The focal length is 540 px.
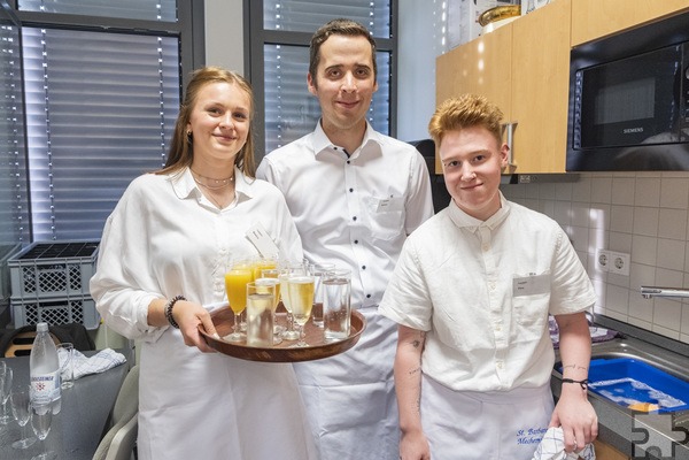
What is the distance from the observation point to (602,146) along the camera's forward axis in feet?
5.32

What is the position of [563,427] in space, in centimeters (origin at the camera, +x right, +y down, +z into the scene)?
(53, 48, 130)

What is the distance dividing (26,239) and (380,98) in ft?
7.83

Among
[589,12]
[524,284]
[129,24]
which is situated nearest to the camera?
[524,284]

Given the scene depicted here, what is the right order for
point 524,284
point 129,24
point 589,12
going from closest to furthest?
point 524,284 → point 589,12 → point 129,24

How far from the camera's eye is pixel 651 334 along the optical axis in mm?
1892

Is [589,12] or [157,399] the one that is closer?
[157,399]

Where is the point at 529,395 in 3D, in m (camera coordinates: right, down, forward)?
(0.46, 0.41, 1.33)

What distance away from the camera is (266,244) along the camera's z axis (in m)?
1.44

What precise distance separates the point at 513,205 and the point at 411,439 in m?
0.66

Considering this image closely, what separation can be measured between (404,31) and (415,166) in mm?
2006

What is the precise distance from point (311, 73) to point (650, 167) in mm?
1037

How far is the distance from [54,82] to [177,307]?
99.9 inches

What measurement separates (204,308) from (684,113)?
4.18ft

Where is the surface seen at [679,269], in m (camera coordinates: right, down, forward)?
(1.10, 0.13, 1.79)

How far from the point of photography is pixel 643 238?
192cm

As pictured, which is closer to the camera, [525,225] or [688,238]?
[525,225]

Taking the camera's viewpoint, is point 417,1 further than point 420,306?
Yes

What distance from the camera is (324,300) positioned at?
1.39 m

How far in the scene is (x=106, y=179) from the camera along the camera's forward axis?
3250 millimetres

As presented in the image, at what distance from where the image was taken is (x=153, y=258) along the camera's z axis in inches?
53.2

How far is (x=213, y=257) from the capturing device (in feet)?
4.46

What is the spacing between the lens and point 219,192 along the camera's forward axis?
1490 mm
